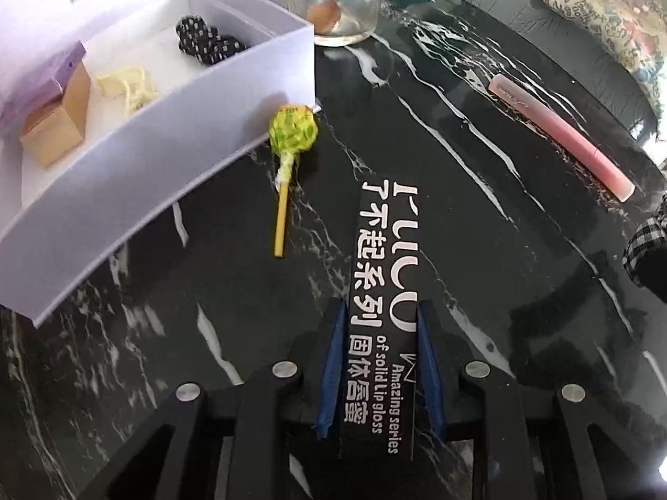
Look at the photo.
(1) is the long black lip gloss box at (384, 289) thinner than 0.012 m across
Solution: no
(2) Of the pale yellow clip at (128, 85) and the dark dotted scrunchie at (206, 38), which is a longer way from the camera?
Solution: the dark dotted scrunchie
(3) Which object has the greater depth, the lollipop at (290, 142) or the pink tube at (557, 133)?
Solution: the pink tube
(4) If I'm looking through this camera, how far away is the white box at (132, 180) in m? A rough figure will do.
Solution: 0.12 m
